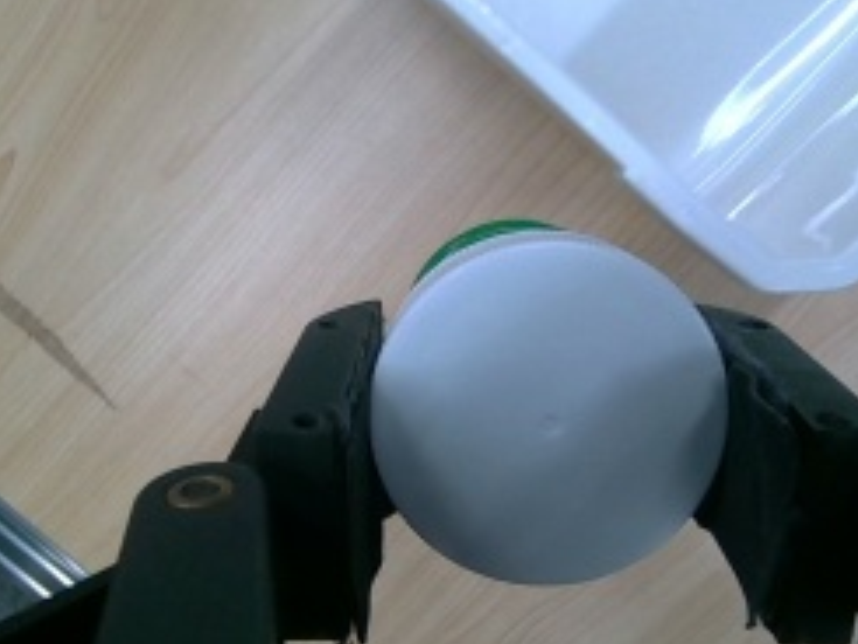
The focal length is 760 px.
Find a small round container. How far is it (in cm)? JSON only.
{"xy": [548, 428], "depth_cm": 8.9}
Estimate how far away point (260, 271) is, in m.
0.300
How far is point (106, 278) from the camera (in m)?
0.306
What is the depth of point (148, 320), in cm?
30.9
